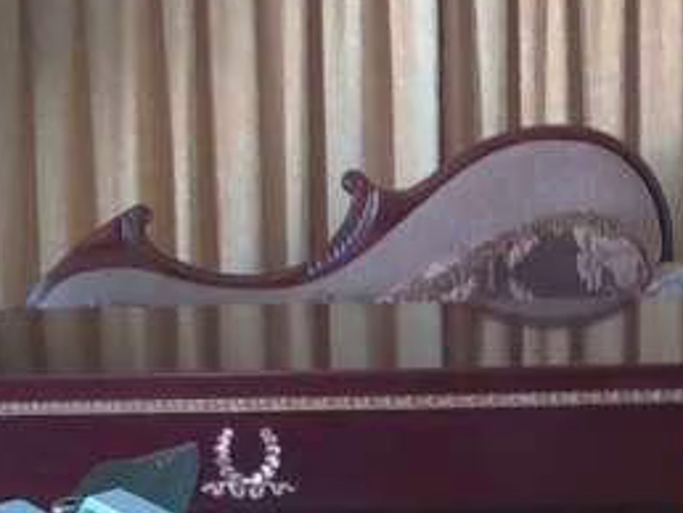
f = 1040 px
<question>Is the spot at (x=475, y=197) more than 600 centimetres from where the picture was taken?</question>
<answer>No</answer>
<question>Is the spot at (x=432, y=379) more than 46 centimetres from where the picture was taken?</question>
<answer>Yes</answer>
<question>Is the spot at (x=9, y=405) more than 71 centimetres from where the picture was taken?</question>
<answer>Yes</answer>
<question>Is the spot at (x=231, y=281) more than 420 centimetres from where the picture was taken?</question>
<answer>No</answer>
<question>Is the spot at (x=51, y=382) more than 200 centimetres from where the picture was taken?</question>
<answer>No</answer>
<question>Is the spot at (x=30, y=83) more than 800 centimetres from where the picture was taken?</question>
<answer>No</answer>
